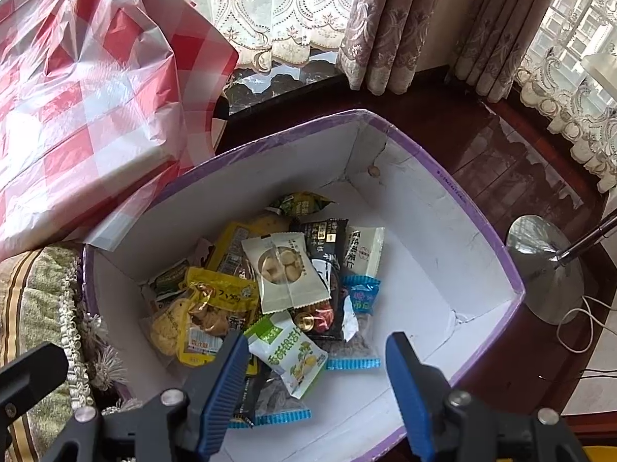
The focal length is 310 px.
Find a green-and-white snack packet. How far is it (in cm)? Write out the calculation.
Position in the image: (277, 341)
Endpoints: (258, 320), (313, 379)
Apparent size = sqrt((313 - 258)^2 + (379 - 320)^2) = 81 px
Real size ≈ 7.2 cm
Distance from the camera = focal length * real size / apparent size = 310 * 7.2 / 81 = 27.6 cm
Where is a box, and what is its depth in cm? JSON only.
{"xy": [453, 288], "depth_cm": 32.3}
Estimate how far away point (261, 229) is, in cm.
33.0
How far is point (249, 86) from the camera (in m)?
0.998
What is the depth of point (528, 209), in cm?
115.0
